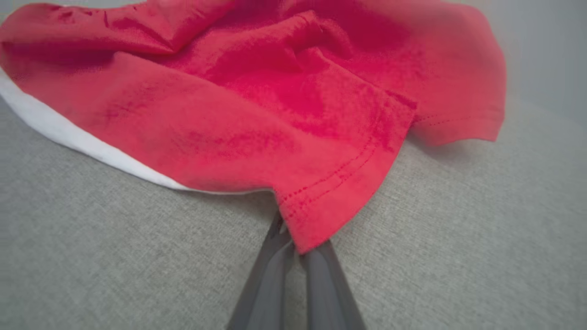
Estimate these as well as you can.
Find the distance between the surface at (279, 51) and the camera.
Roughly 5.8 in from the viewpoint.
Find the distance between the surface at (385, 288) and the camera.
Roughly 3.6 in from the viewpoint.
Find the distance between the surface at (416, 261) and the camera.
Roughly 3.9 in from the viewpoint.
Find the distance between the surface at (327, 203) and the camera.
Roughly 3.4 in from the viewpoint.
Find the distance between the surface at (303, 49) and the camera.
Roughly 6.1 in from the viewpoint.
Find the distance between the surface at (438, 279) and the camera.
Roughly 3.7 in from the viewpoint.
